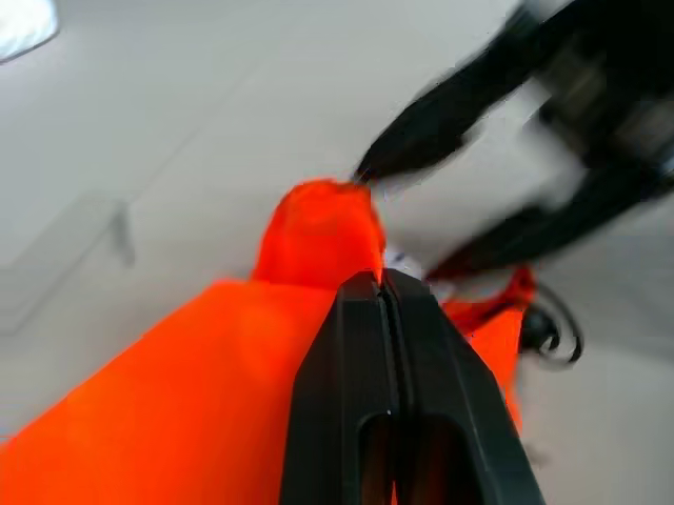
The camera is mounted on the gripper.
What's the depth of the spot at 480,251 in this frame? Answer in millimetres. approx. 134 mm
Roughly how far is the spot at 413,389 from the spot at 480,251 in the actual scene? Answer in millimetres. approx. 86 mm
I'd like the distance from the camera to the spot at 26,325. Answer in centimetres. approx. 17.0 cm
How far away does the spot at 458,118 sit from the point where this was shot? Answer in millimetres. approx. 148 mm
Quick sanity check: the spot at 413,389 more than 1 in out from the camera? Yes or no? yes
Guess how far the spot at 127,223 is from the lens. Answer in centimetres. approx. 21.1 cm
